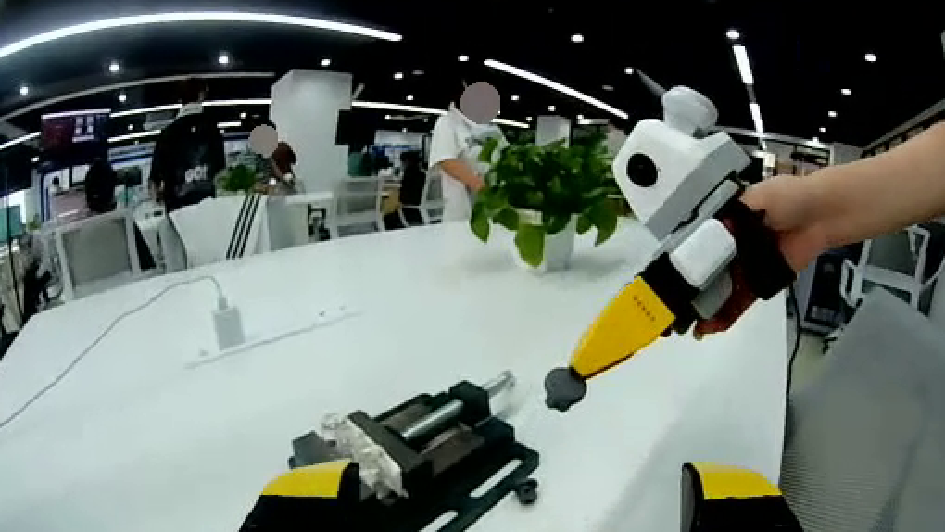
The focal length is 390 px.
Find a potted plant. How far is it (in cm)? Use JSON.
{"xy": [551, 191], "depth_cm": 74.8}
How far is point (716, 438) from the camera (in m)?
0.31
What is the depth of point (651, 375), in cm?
43.6
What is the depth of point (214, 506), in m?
0.19
